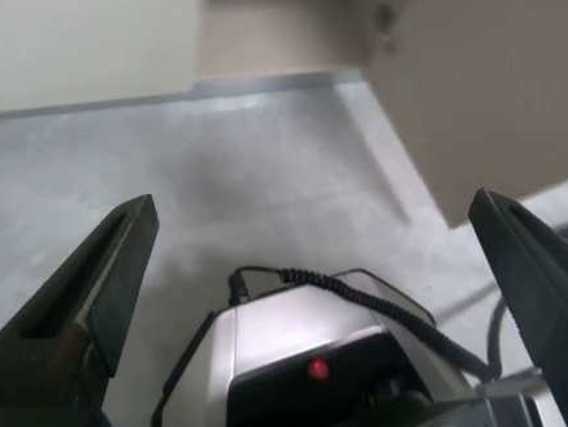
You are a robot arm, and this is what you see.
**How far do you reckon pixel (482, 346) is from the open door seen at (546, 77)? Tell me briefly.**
Taking depth into account, pixel (482, 346) and the open door seen at (546, 77) are 0.599 m apart.

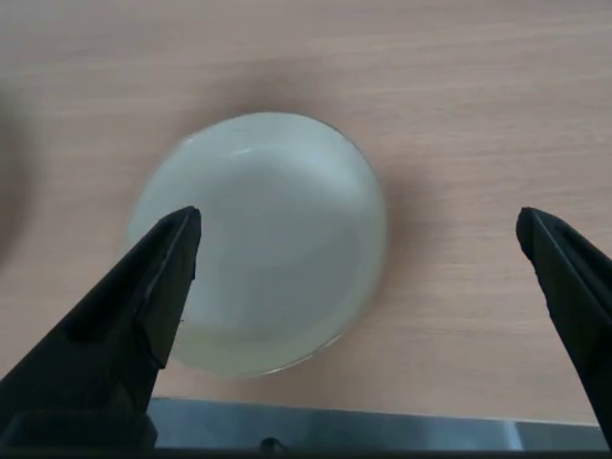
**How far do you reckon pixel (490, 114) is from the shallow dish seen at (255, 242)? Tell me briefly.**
Taking depth into account, pixel (490, 114) and the shallow dish seen at (255, 242) are 0.152 m apart.

